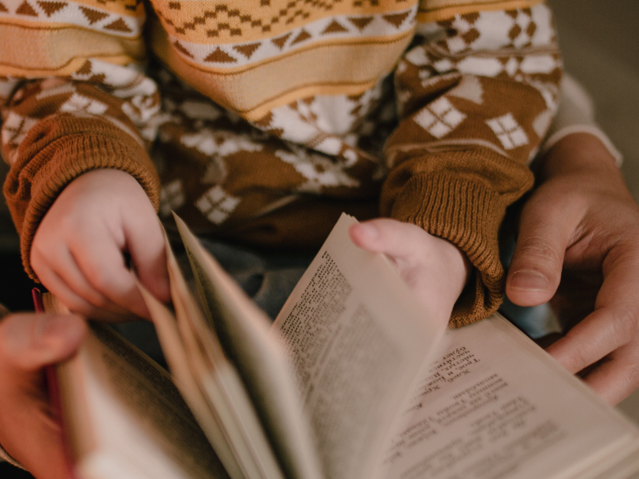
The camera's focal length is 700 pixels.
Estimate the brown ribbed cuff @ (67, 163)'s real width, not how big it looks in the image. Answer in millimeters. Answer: Approximately 70 mm.
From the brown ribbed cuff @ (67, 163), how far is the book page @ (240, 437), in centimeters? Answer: Approximately 17.4 cm.
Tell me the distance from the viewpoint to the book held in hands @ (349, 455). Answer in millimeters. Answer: Approximately 236 mm.
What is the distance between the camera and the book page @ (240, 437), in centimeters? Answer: Approximately 24.1 cm.
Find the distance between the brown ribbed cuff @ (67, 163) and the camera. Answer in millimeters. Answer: Approximately 337 mm.
